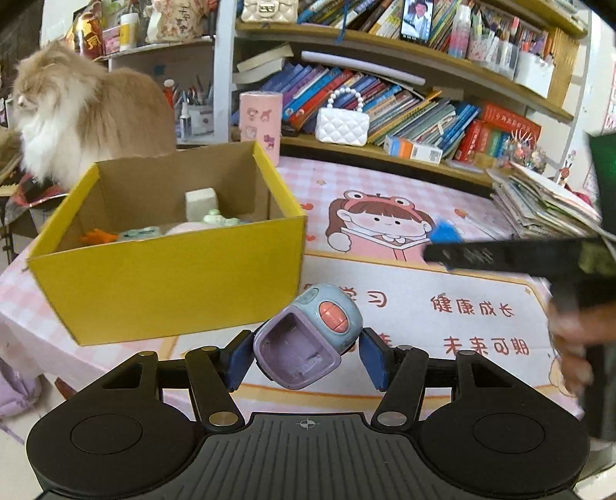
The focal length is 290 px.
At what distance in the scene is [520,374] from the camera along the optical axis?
250mm

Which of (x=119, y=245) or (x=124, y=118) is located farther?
(x=124, y=118)

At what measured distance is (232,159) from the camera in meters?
0.368

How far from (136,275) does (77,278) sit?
0.054 metres

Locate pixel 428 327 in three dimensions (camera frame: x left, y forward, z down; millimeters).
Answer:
(-134, 299, 70)

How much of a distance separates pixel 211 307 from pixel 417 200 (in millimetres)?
471

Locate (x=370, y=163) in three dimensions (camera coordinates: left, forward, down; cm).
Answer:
(-15.1, 66.6, -25.2)

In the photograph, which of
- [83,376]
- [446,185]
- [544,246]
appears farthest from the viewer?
[446,185]

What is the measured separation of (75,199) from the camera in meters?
0.230

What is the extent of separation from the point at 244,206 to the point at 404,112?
0.498 metres

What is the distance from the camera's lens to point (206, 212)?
14.60 inches

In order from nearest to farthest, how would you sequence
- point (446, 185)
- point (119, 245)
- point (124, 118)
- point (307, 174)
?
point (119, 245)
point (124, 118)
point (307, 174)
point (446, 185)

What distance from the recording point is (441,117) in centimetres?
62.5

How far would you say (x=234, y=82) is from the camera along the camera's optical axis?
1.929ft

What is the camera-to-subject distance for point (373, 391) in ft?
0.773

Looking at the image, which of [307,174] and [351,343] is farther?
[307,174]

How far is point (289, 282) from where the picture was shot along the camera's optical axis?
0.851ft

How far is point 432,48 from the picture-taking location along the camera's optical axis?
499 millimetres

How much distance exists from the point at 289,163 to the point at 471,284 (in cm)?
45.7

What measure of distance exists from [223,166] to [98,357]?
0.287 meters

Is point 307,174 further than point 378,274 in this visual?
Yes

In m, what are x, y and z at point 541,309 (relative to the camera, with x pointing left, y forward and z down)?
(-0.365, 0.338, 0.069)

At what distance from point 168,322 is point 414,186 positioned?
1.898 ft
